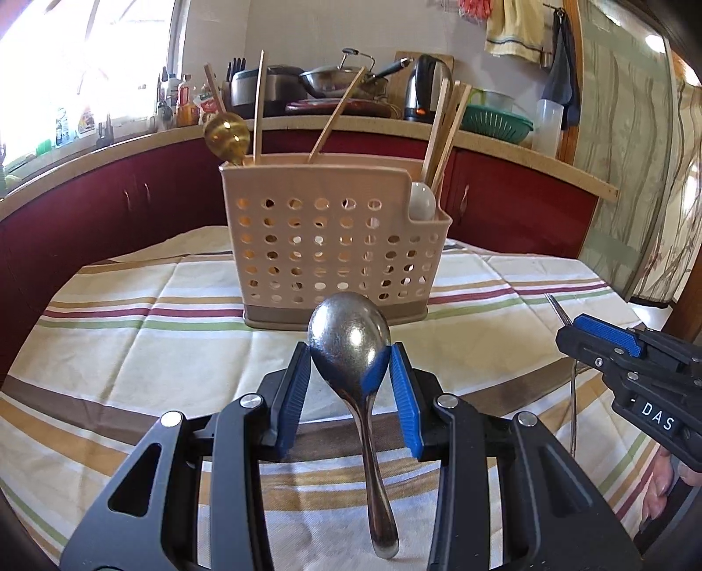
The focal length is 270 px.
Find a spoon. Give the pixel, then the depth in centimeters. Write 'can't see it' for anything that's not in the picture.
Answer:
[349, 341], 11.6 cm
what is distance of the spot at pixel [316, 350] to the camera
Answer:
About 11.8 cm from the camera.
